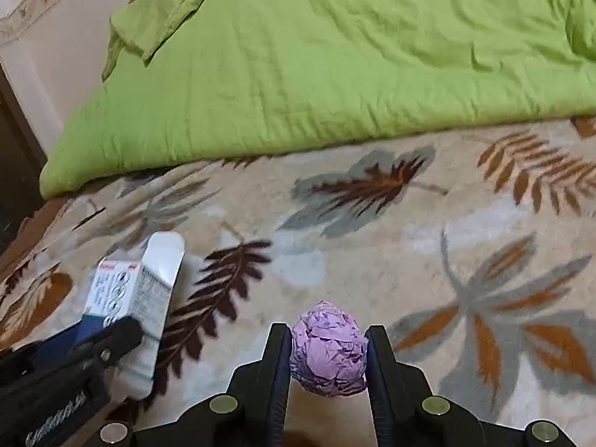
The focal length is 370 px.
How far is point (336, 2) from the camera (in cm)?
42.5
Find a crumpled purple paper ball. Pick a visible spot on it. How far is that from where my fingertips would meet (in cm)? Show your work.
Where the fingertips would meet: pixel (327, 341), depth ~ 12.9 cm
Crumpled purple paper ball: pixel (329, 348), depth ~ 10.8 cm
Ahead = object depth - fingertip depth = 10.8 - 12.9 = -2.1 cm
Right of the fingertips ~ 0.1 cm
Down from the fingertips ~ -0.4 cm
Straight-line distance = sqrt(ahead**2 + right**2 + down**2) = sqrt((-2.1)**2 + 0.1**2 + (-0.4)**2) = 2.1 cm
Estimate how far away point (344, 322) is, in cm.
11.6
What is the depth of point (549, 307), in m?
0.189
